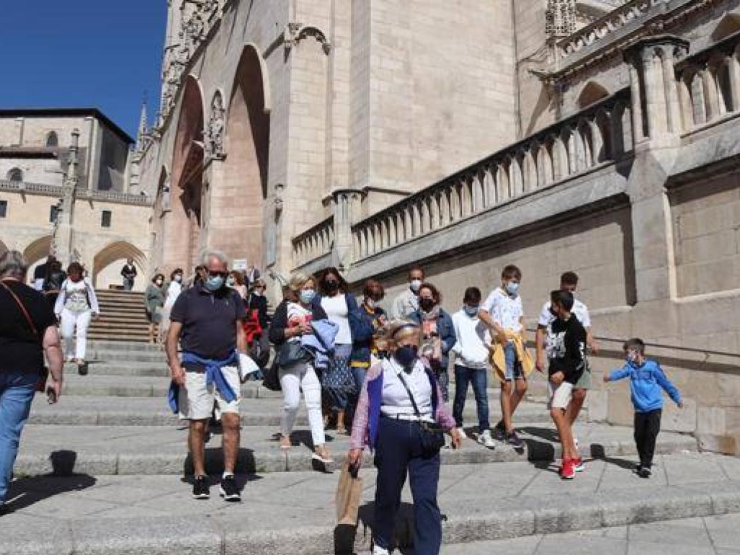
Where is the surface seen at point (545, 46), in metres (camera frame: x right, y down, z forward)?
(4.72, -6.20, 17.32)

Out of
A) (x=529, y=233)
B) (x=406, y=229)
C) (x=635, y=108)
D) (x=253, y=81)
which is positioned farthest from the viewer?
(x=253, y=81)

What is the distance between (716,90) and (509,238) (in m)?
3.36

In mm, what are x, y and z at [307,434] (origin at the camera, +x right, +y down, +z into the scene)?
(-626, 1571, 6443)

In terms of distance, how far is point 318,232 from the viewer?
1596 centimetres

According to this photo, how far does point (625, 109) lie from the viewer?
25.9 ft

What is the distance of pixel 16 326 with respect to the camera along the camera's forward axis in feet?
13.3

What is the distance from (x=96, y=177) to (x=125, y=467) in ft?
211

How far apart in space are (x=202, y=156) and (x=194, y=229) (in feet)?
14.5

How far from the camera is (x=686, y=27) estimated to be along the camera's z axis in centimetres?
1349

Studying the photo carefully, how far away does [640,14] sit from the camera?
49.0ft

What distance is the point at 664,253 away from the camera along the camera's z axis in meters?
7.00

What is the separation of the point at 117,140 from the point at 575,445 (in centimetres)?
7100

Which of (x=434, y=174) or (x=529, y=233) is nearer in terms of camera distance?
(x=529, y=233)

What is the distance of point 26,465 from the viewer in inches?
184

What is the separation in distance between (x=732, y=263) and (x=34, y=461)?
256 inches

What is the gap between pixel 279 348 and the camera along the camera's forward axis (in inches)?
224

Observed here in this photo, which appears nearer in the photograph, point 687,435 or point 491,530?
point 491,530

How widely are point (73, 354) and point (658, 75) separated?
9129 mm

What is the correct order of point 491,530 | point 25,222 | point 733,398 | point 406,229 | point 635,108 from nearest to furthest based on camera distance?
point 491,530 < point 733,398 < point 635,108 < point 406,229 < point 25,222

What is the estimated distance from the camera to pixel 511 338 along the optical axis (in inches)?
255

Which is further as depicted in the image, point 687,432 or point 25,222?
point 25,222

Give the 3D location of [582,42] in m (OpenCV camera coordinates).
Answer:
(5.51, -6.10, 16.72)
